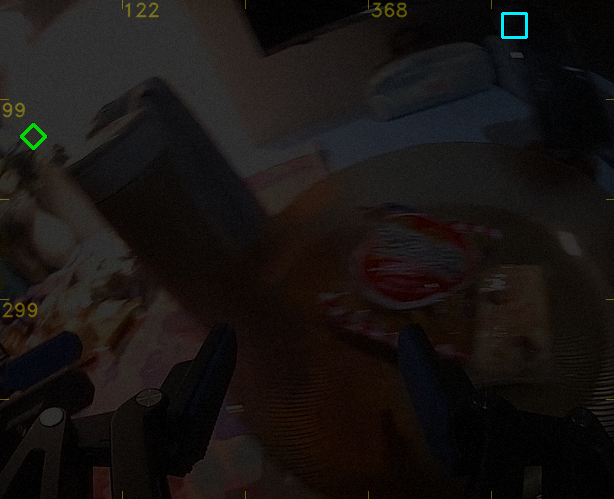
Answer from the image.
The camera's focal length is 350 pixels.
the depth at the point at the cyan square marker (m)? 0.237
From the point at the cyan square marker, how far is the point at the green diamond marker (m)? 0.771
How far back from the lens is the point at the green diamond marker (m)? 0.497
